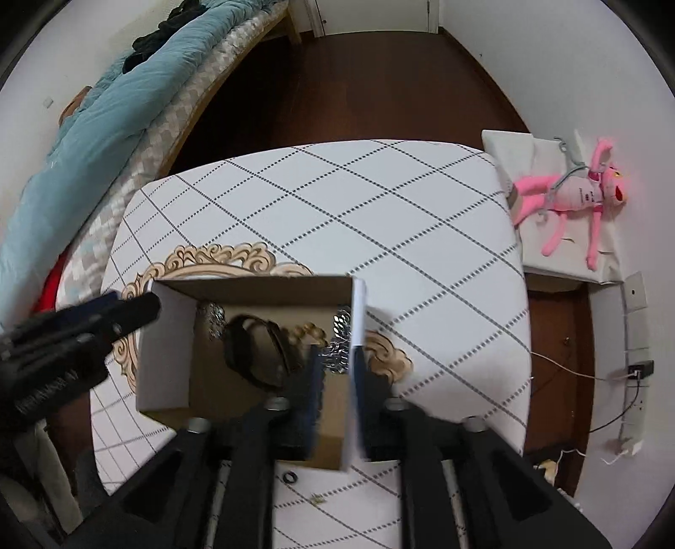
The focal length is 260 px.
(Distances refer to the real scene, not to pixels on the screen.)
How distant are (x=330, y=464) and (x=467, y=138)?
107.8 cm

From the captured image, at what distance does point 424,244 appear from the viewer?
22.7cm

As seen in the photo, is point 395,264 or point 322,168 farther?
point 322,168

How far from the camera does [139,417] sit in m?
0.22

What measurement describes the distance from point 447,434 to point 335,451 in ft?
0.40

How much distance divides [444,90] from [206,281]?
4.309 ft

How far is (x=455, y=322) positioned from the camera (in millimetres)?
203

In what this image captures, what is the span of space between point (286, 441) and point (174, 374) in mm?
202

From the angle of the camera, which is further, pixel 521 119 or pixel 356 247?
pixel 521 119

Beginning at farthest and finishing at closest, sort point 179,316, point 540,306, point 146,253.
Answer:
point 540,306 → point 146,253 → point 179,316

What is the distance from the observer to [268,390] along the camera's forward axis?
194 millimetres

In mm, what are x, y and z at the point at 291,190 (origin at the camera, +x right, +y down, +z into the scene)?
(-48, -106, 269)

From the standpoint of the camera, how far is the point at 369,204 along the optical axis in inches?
9.76

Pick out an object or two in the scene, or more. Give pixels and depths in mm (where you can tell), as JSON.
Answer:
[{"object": "beaded bracelet", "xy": [309, 331]}, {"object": "open cardboard box", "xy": [164, 351], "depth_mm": 195}, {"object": "pink plush toy", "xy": [577, 199]}, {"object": "white diamond-pattern table", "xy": [379, 210], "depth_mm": 244}, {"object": "black band", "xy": [254, 355]}]

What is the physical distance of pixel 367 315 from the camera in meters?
0.22

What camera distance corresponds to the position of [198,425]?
0.06 m

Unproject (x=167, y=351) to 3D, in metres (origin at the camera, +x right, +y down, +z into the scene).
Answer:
(-0.155, 0.060, 0.198)

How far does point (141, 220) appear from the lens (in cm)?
31.3
